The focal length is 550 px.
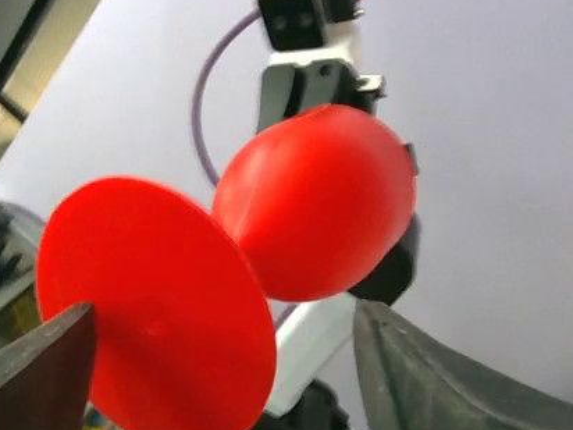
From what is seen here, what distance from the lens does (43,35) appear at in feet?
8.80

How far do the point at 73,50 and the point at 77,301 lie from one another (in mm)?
761

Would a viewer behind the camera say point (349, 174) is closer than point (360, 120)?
Yes

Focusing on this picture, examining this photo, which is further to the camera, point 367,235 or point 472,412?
point 367,235

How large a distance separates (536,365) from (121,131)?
73.1 cm

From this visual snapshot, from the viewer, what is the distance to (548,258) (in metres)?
0.78

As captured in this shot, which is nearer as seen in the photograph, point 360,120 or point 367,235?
point 367,235

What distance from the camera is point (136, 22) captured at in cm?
77.1

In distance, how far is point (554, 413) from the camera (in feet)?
0.23

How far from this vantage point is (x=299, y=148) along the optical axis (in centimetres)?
22.6

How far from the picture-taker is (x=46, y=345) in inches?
4.21

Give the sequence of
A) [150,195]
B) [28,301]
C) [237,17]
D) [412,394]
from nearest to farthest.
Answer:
[412,394] < [150,195] < [237,17] < [28,301]

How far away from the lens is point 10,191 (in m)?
0.92

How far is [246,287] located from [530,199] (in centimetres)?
71.6

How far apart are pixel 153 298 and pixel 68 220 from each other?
0.03 m

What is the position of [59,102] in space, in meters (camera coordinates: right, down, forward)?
(-0.356, -0.176, 0.839)

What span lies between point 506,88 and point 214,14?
0.39 m

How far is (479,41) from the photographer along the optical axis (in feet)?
2.29

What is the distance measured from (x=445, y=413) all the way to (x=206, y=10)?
0.74m

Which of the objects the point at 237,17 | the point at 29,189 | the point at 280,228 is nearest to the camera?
the point at 280,228

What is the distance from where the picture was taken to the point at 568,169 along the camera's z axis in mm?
733

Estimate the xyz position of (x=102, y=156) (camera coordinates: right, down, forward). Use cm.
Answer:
(-29.4, -9.3, 85.8)

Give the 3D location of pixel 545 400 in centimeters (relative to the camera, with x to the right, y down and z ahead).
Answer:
(3.8, 2.7, 8.0)
